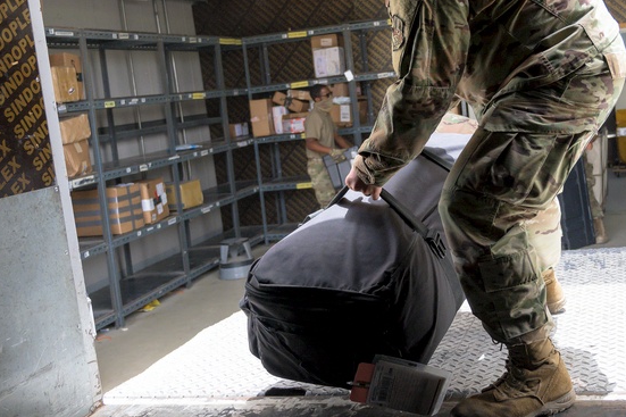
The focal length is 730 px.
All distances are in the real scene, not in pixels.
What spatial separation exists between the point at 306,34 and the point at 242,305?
588 cm

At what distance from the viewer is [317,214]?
255 centimetres

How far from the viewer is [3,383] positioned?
7.43 ft

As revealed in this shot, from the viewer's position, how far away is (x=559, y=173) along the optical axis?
2029mm

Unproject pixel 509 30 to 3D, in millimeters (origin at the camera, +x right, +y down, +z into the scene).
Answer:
(552, -501, 1993)

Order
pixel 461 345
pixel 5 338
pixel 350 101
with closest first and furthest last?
pixel 5 338
pixel 461 345
pixel 350 101

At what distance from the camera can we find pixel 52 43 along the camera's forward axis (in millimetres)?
5945

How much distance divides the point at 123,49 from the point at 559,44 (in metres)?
5.90

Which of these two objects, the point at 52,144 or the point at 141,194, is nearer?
the point at 52,144

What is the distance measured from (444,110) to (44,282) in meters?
1.38

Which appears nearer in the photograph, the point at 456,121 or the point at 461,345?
the point at 461,345

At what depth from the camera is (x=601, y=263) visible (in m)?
3.56

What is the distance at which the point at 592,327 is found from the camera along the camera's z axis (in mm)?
2702

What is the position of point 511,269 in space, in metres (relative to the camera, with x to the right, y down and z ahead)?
(0.55, 0.17, 1.99)

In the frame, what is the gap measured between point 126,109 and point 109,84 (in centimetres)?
31

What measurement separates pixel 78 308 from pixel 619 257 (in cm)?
256

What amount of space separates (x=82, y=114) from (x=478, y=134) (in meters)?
4.07

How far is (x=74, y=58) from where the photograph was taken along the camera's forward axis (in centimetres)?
564

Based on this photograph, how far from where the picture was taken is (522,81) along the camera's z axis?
77.7 inches

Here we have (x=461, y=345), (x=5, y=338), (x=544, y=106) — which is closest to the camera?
(x=544, y=106)

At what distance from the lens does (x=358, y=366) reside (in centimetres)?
213

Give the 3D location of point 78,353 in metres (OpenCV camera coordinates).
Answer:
(-0.77, 0.48, 2.56)

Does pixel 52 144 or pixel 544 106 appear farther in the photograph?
pixel 52 144
